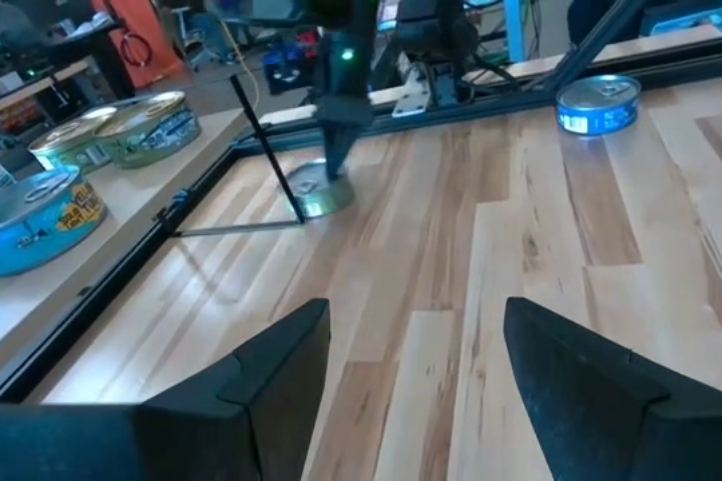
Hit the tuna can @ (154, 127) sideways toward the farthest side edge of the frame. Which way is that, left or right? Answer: Right
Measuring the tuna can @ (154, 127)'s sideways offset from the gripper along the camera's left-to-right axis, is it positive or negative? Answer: Negative
